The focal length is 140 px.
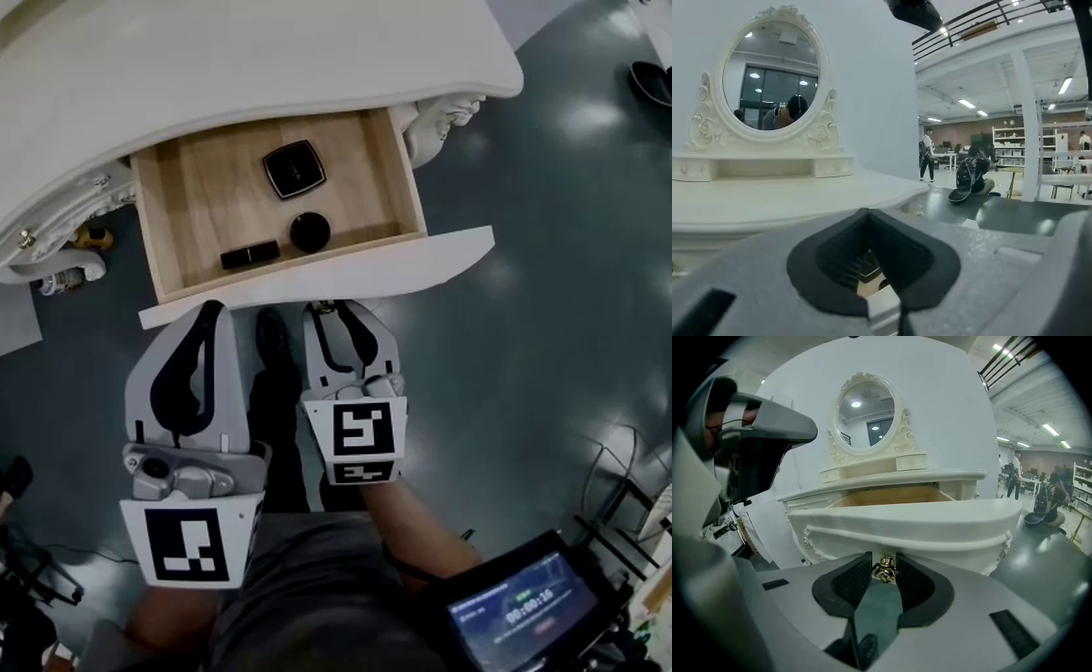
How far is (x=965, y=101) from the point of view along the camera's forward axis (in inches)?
163.56

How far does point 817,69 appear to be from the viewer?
552 mm

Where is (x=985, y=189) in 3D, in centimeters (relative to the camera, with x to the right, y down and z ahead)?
(178.2, 43.9, 224.0)

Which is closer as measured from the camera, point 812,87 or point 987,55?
point 812,87

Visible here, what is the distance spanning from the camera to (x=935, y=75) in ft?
8.638

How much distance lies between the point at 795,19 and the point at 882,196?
882 mm

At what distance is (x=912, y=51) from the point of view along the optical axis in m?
0.987

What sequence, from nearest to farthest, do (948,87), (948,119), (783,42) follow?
(783,42) < (948,87) < (948,119)

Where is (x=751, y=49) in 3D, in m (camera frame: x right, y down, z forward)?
(-0.575, -0.498, 0.335)

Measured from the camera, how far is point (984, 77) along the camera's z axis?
2624mm

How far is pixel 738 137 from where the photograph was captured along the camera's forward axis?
37.8 cm

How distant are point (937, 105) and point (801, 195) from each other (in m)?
5.273

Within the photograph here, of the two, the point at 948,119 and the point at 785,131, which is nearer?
the point at 785,131

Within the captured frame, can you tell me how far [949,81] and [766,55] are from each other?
12.886ft

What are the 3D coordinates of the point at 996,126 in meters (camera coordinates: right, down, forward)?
(4.865, -1.545, 5.041)

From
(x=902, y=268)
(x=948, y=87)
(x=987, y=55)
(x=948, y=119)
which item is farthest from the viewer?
(x=948, y=119)

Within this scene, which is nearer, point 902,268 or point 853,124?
point 902,268

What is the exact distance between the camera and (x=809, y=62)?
1.713 ft

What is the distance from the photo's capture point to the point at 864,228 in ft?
0.351

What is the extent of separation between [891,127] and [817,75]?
1.755 feet

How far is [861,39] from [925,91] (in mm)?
3507

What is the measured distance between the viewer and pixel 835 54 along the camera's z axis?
1.882ft

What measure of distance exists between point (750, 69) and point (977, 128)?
22.725ft
